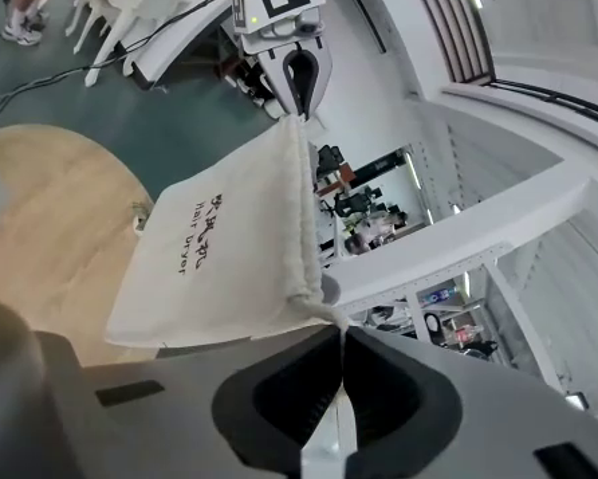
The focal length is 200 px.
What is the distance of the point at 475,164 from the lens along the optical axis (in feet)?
6.86

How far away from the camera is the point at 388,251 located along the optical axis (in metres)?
1.05

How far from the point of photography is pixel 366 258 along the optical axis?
112.1 cm

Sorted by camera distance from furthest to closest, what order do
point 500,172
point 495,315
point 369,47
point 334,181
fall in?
point 334,181
point 369,47
point 500,172
point 495,315

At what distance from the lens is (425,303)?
0.86m

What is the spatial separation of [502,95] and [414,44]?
1430 millimetres

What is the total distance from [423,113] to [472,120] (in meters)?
1.79

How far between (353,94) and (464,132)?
2.30m

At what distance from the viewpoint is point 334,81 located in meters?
3.07

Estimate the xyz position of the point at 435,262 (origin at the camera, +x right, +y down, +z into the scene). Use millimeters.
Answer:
(655, 121, 851)

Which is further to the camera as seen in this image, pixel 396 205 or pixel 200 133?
pixel 396 205

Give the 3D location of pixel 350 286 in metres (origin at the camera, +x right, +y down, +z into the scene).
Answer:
(0.277, 0.261, 1.085)

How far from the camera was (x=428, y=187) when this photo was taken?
4632 mm

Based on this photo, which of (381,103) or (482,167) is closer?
(482,167)

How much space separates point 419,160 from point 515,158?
12.008ft

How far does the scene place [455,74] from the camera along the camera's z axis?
72.40 inches

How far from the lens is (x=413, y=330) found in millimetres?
1267
